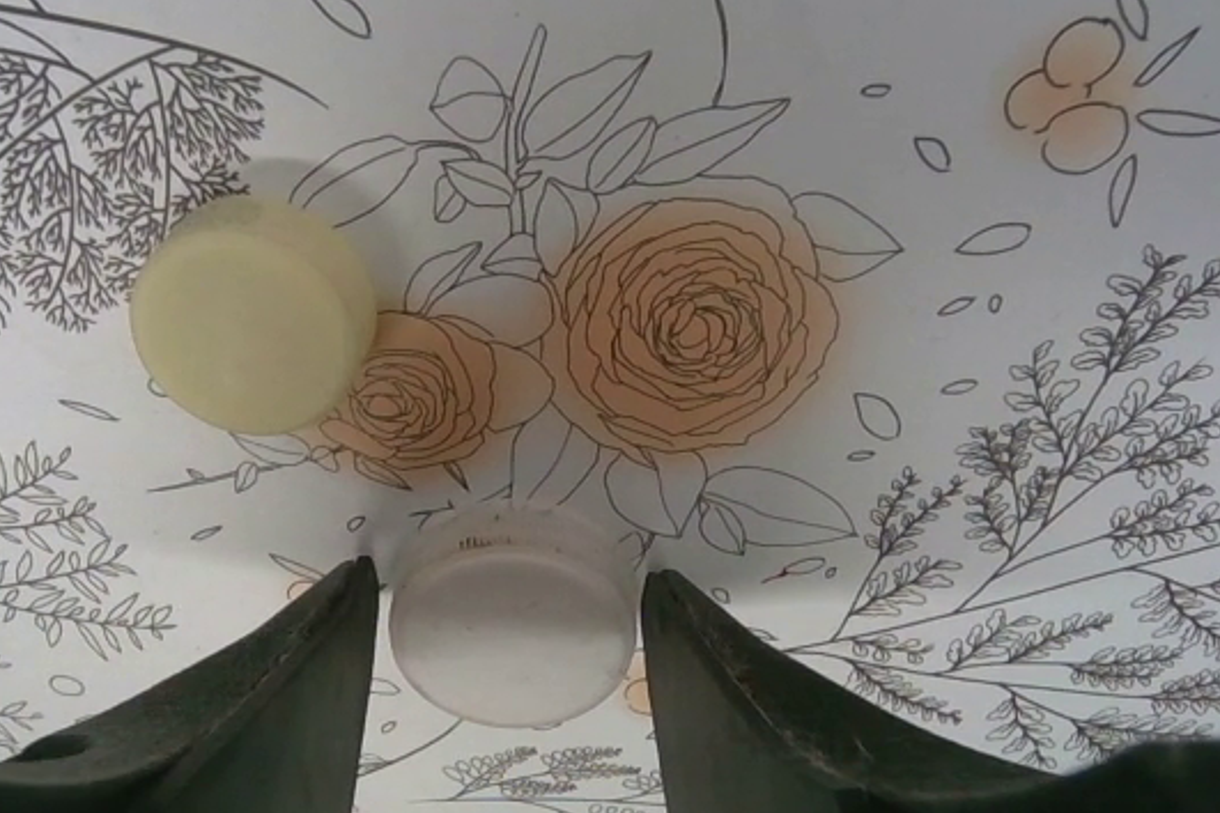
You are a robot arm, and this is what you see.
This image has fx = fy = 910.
To slide the pale yellow cap at (x=253, y=318) away from the white cap at (x=515, y=614), which way should I push it, left or right, from the camera's view?
left
Which way would you flick the white cap at (x=515, y=614), right or left from the camera's view, to widen its gap to the pale yellow cap at (x=253, y=318)?
right
